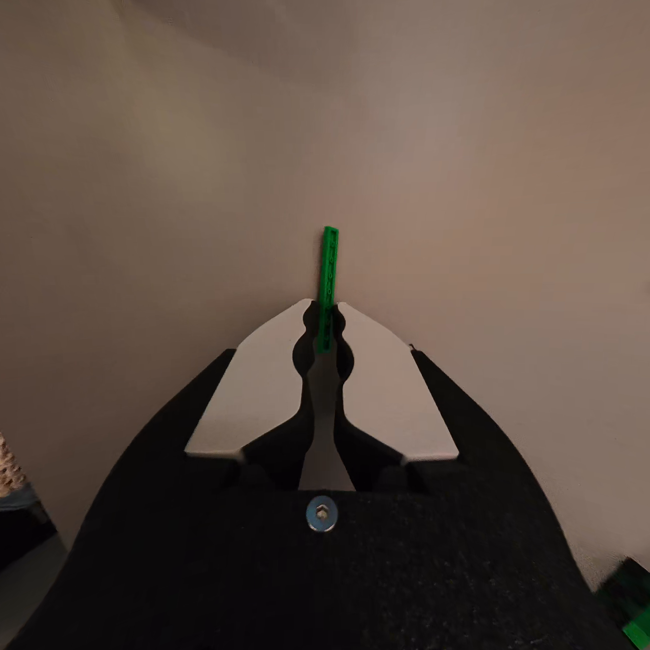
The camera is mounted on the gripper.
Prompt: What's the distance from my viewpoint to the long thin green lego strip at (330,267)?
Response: I'd estimate 14.2 centimetres.

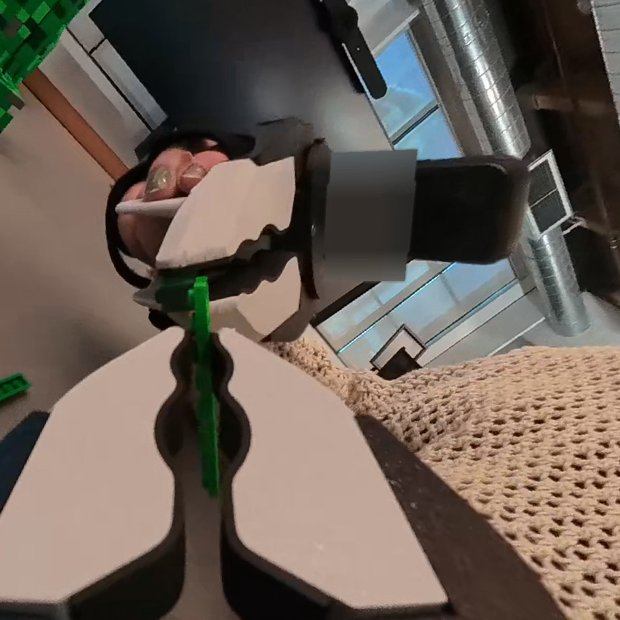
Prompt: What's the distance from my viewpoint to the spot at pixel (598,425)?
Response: I'd estimate 27.9 centimetres.

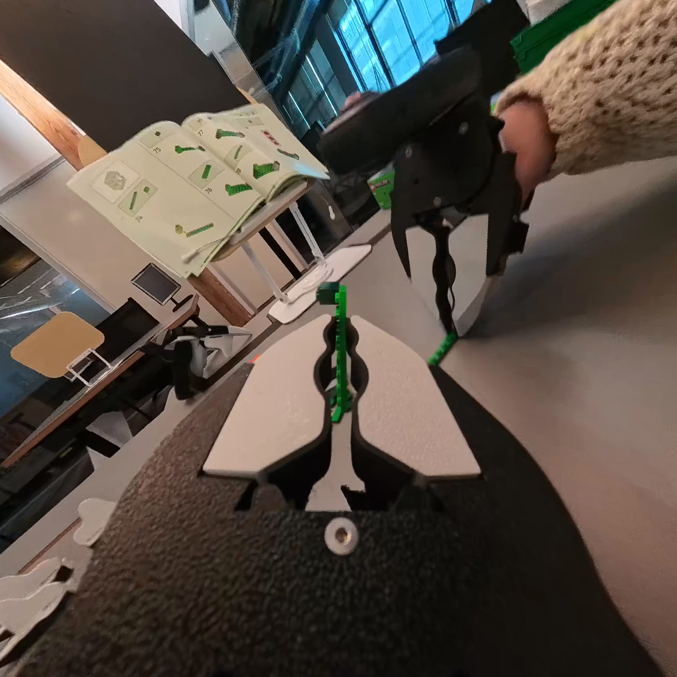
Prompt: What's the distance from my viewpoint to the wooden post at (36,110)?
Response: I'd estimate 176.3 centimetres.

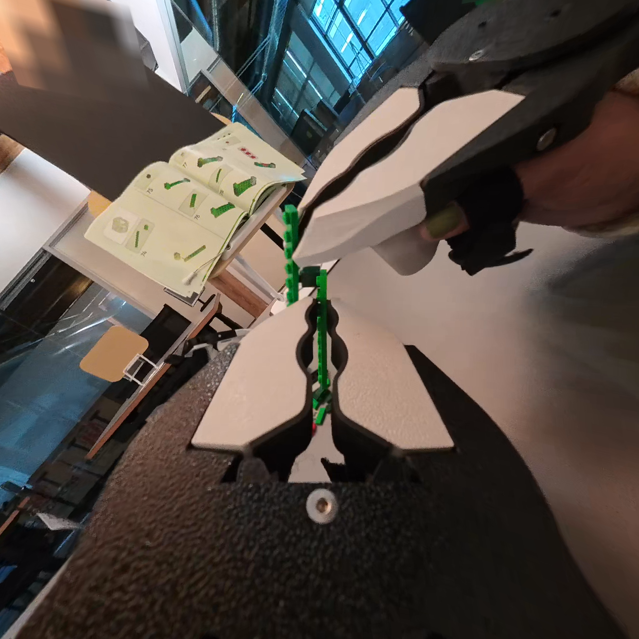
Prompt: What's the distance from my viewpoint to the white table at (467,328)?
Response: I'd estimate 20.0 centimetres.

